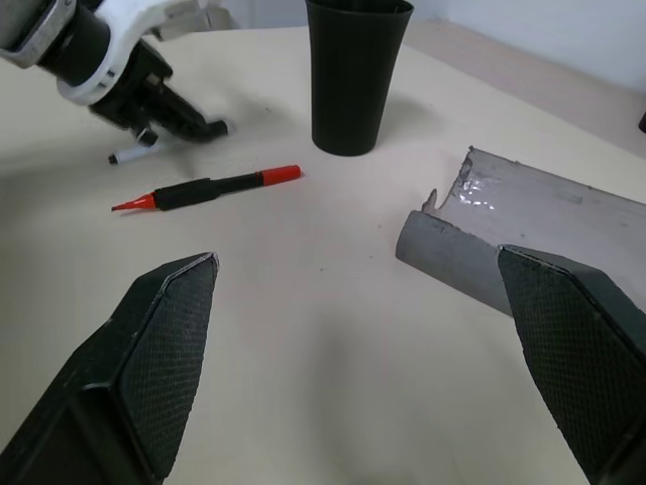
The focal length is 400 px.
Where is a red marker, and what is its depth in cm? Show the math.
Location: (200, 191)
Edge pixels: (122, 210), (299, 167)
Apparent span = sqrt((299 - 122)^2 + (210 - 167)^2) = 182 px
Real span ≈ 12.9 cm
Distance from the camera = focal length * real span / apparent span = 400 * 12.9 / 182 = 28.4 cm
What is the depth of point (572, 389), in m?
0.07
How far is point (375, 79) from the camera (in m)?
0.31
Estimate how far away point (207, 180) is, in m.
0.28
